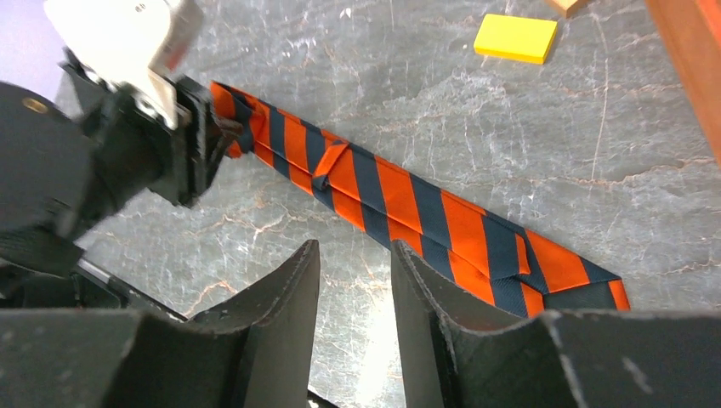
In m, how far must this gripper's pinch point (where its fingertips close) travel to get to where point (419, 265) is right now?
0.04

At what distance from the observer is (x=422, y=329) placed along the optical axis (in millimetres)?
76

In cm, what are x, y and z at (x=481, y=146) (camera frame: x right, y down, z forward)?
(9.0, -4.3, 26.7)

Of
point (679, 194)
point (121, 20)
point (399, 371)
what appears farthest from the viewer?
point (399, 371)

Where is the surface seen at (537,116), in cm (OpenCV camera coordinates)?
(12.4, -6.1, 25.3)

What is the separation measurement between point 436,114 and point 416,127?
0.02m

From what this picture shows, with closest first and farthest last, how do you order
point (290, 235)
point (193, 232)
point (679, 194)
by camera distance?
point (679, 194) < point (290, 235) < point (193, 232)

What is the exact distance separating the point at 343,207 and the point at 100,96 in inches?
6.91

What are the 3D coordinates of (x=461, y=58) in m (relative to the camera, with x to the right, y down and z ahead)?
(0.080, -0.114, 0.284)

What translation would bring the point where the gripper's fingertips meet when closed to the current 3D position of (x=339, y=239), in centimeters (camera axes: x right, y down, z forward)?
(-1.4, 1.2, 15.8)

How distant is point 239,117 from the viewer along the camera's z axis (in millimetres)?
331

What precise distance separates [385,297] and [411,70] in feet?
0.60

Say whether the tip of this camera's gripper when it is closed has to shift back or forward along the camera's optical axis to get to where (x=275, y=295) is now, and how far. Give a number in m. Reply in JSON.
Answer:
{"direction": "back", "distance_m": 0.062}

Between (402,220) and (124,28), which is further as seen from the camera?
(402,220)

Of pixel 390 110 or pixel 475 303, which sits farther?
pixel 390 110

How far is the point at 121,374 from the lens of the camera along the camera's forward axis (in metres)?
0.03

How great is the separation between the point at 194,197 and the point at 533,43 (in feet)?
0.87

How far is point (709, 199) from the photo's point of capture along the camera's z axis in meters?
0.21

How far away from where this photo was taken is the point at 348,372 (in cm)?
28.6

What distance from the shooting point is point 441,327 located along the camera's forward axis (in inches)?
2.50

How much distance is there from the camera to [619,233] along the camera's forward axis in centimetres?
22.2

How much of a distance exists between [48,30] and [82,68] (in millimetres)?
574

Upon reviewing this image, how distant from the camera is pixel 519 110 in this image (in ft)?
0.85

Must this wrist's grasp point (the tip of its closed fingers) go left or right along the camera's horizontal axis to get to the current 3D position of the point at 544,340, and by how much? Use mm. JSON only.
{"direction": "right", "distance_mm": 19}

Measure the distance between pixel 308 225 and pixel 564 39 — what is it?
0.24 m

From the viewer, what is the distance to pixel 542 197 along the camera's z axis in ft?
0.80

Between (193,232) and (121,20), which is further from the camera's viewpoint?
(193,232)
